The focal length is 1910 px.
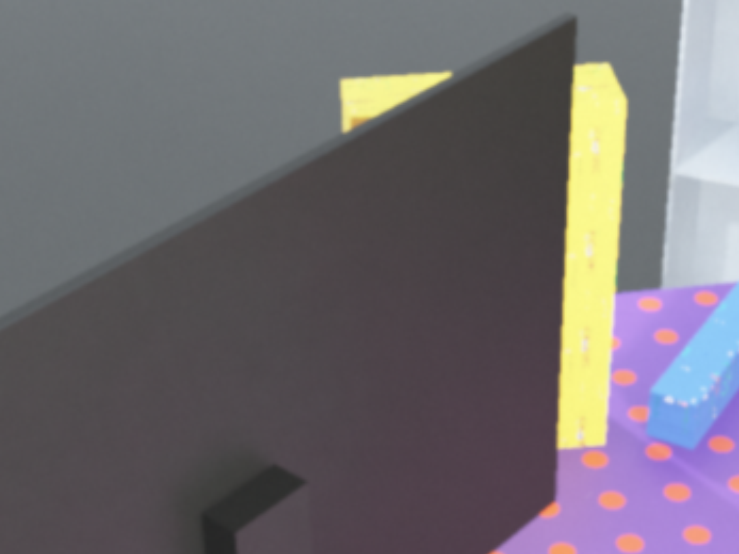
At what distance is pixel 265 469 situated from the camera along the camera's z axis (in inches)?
40.68

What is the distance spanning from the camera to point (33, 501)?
0.90 metres

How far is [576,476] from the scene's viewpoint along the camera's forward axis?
146.7 centimetres

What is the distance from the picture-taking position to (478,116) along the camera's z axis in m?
1.07

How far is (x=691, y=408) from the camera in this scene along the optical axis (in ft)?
4.83

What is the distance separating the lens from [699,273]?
293.8 cm

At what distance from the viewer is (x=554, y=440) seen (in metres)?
1.27

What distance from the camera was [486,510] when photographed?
4.055ft
